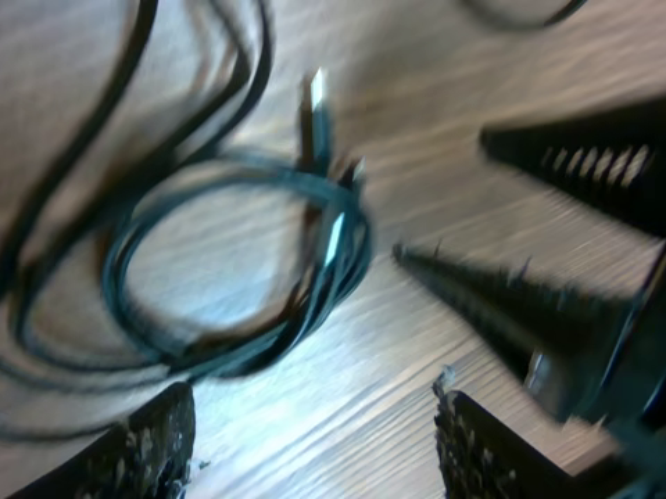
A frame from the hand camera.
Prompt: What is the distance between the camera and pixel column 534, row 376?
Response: 142mm

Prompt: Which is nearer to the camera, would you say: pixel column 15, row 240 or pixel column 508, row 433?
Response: Pixel column 508, row 433

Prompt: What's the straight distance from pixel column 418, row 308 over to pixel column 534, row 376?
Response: 119mm

